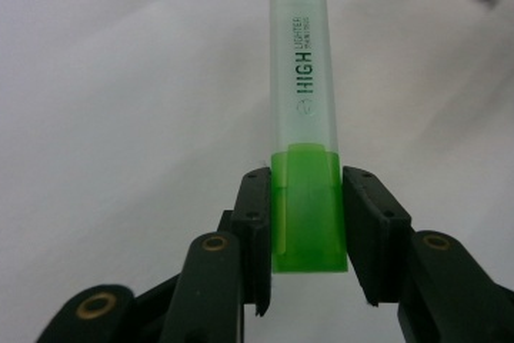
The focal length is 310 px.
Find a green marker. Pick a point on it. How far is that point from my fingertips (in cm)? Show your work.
Where the fingertips would meet: pixel (307, 192), depth ≈ 11.4 cm
Green marker: pixel (309, 246), depth ≈ 8.2 cm
Ahead = object depth − fingertip depth = 8.2 − 11.4 = -3.2 cm
Right of the fingertips ≈ -0.2 cm
Down from the fingertips ≈ 1.2 cm
Distance = √(ahead² + right² + down²) = √((-3.2)² + (-0.2)² + 1.2²) = 3.4 cm
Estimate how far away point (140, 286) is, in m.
0.14
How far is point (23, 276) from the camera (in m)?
0.14
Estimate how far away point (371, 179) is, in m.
0.09
